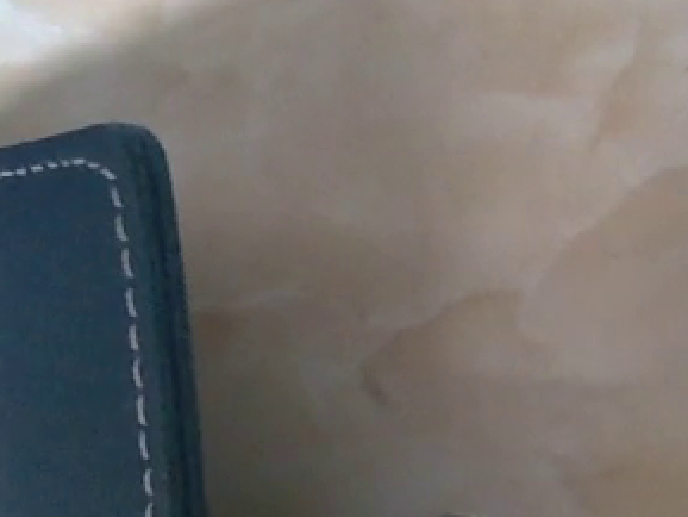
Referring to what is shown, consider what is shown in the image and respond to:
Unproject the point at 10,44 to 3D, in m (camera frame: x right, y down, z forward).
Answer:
(-0.042, -0.027, 0.131)

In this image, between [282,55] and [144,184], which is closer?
[144,184]

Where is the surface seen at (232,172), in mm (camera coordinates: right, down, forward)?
(-13, -10, 119)

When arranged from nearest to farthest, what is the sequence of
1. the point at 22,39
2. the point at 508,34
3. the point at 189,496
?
the point at 189,496
the point at 508,34
the point at 22,39

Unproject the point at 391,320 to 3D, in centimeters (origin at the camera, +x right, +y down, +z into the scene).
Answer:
(0.6, 0.7, 11.2)

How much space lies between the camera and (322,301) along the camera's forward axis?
0.115 meters

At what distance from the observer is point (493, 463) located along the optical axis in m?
0.108

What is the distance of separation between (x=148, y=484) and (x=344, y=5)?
0.195ft

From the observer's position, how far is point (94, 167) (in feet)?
0.273

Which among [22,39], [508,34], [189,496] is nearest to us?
[189,496]

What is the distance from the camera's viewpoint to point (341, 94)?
11.2 centimetres

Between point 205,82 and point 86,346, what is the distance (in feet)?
0.150

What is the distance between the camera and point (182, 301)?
0.269 feet

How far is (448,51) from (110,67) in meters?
0.044

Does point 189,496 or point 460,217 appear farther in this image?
point 460,217

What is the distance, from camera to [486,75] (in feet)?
0.345

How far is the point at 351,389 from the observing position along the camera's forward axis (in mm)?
114

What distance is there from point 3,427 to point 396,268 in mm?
45

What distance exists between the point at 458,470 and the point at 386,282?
0.024 meters

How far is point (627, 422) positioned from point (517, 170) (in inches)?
1.21

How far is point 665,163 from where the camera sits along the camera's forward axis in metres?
0.098

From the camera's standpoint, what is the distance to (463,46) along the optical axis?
0.106m
